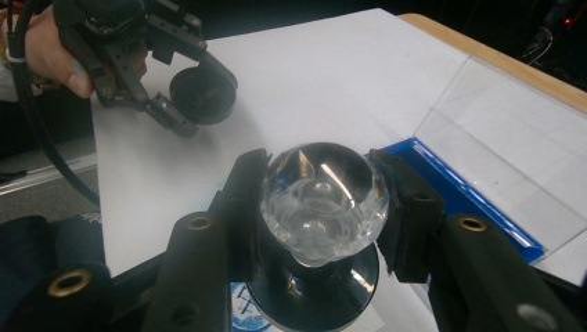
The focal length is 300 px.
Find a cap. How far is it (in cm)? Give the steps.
Location: (204, 94)
Edges: (176, 76), (229, 114)
Size in pixels = sqrt((229 - 176)^2 + (114 - 76)^2) = 65 px
True size: about 5.4 cm
Depth = focal length * true size / size in pixels = 300 * 5.4 / 65 = 24.9 cm
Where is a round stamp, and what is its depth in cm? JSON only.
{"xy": [326, 228], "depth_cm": 7.9}
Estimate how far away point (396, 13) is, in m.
1.38
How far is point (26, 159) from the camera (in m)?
1.16
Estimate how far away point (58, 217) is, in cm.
100.0
